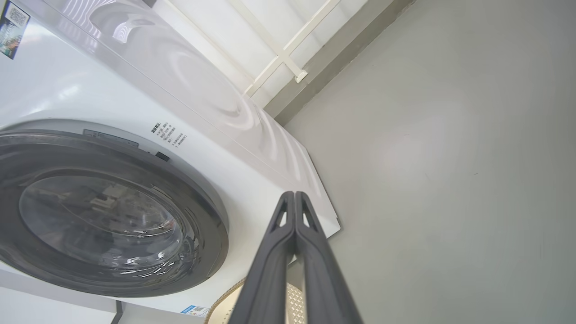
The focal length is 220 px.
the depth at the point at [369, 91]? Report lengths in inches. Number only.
31.4
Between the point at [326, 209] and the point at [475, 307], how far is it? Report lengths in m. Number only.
0.320
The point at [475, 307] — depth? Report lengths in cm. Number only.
33.4
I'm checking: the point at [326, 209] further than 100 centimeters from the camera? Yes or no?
no
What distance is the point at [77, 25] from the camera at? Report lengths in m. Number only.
0.288
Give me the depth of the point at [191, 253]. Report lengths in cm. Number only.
43.4
